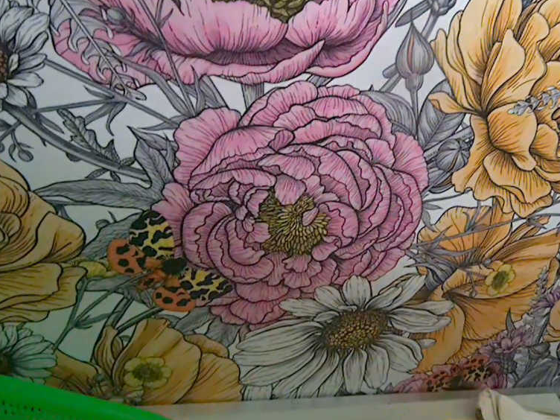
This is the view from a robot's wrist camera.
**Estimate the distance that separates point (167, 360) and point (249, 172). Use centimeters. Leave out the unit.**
30.0

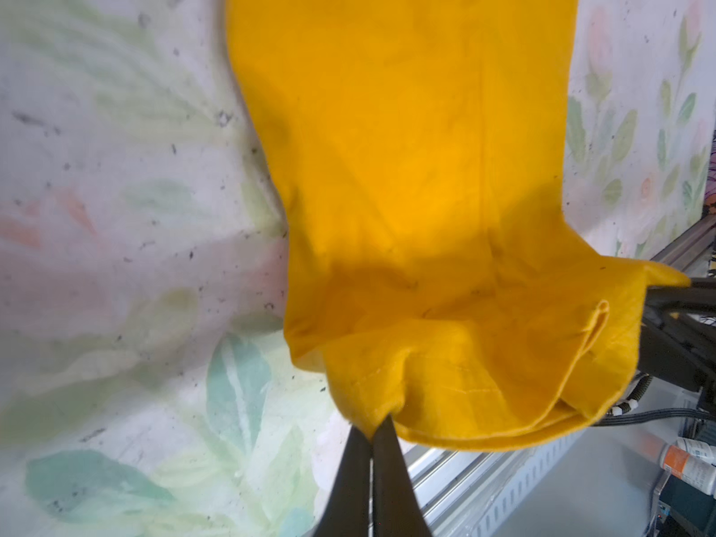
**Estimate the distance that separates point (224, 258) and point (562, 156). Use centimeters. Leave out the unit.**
22.2

